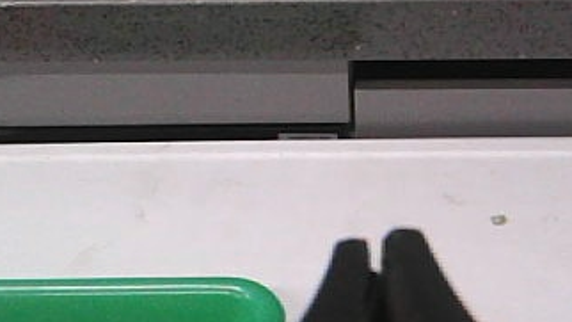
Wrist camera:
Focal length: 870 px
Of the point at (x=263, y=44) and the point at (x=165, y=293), the point at (x=165, y=293) is lower.
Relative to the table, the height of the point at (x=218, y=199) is 0.00 m.
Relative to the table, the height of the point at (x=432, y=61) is 0.05 m.
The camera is 0.28 m above the table.
